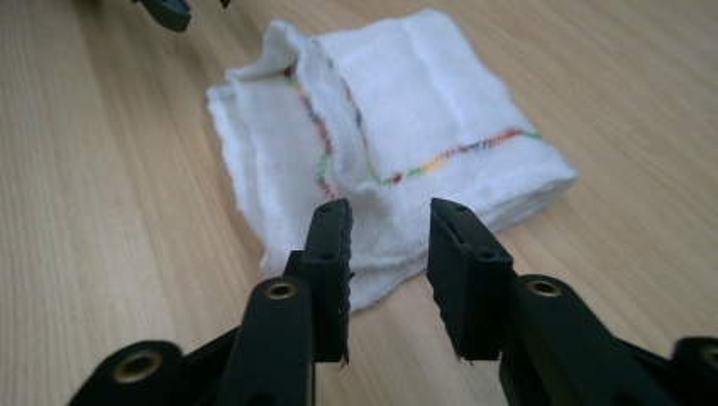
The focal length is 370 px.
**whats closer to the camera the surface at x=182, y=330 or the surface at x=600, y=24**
The surface at x=182, y=330.

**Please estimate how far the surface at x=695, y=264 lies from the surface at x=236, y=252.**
219 millimeters.

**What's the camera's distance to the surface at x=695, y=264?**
180 millimeters.

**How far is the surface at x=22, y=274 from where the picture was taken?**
141 millimeters.

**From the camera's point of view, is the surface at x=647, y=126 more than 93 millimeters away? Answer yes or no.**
Yes.

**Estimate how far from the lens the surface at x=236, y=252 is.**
156 millimeters.

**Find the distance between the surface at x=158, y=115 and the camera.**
191 millimeters.

